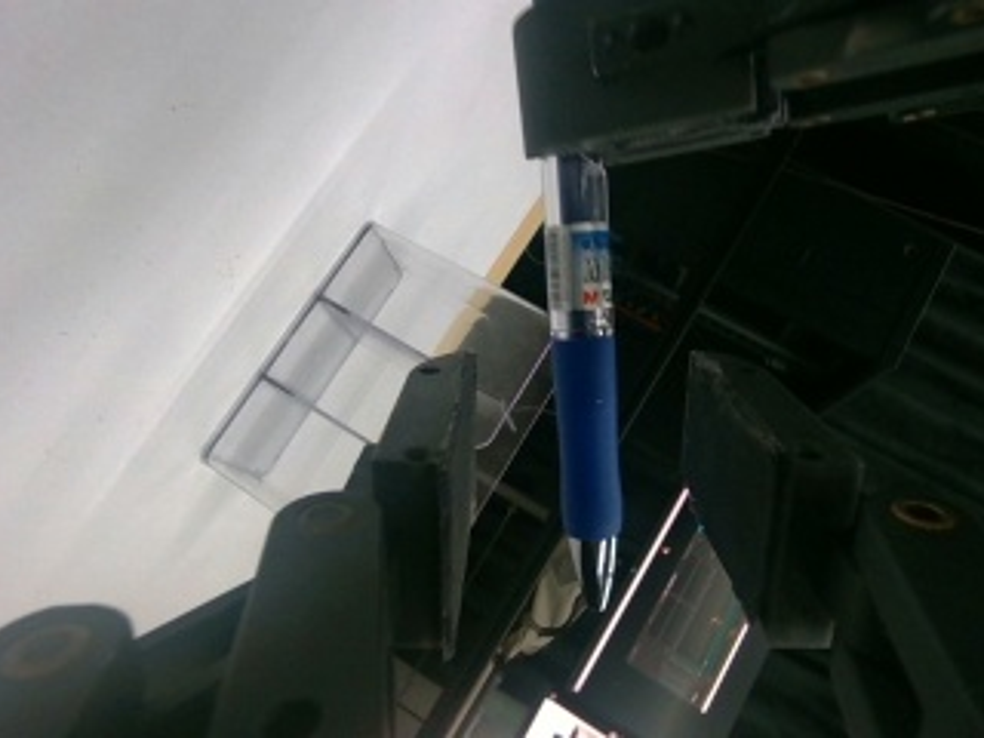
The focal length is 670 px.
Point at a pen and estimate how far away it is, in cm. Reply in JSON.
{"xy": [579, 284], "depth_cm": 12.0}
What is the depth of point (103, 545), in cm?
24.7
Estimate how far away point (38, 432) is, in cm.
19.6
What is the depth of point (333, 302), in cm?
28.8
